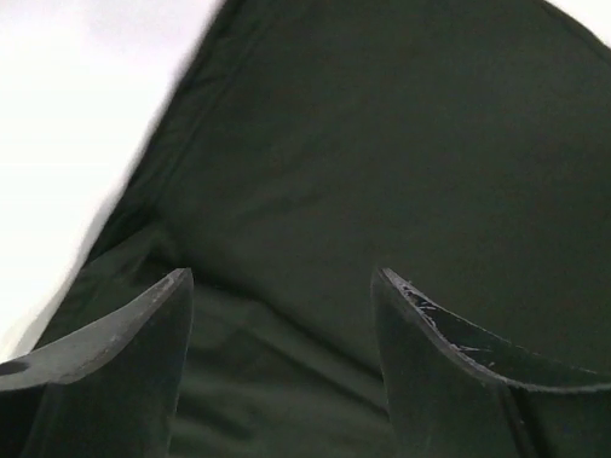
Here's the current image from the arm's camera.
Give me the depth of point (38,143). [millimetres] 237 mm
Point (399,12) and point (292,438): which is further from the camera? point (292,438)
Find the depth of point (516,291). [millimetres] 290 mm
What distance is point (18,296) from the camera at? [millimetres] 258 mm
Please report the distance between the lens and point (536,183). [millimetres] 273 mm
